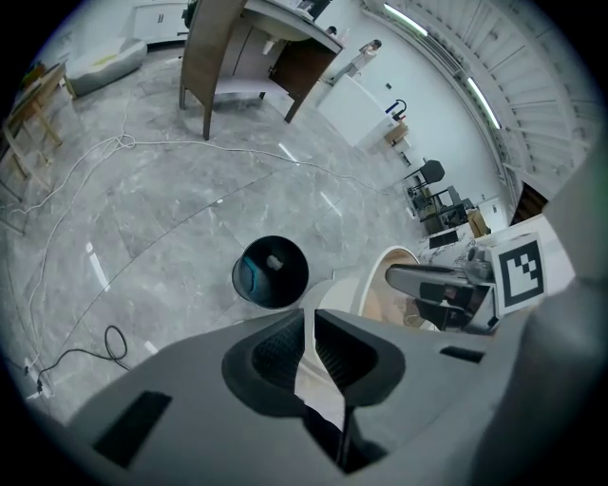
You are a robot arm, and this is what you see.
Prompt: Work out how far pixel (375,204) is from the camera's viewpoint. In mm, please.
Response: Close to 1350 millimetres.

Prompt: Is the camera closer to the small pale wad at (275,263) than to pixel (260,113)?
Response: Yes

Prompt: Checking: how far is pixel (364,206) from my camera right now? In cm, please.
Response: The depth is 121.4 centimetres.

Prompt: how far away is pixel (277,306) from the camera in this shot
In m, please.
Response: Estimated at 0.407 metres.

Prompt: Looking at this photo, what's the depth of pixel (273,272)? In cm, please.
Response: Around 61.9 centimetres.

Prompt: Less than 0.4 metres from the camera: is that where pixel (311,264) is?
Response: No

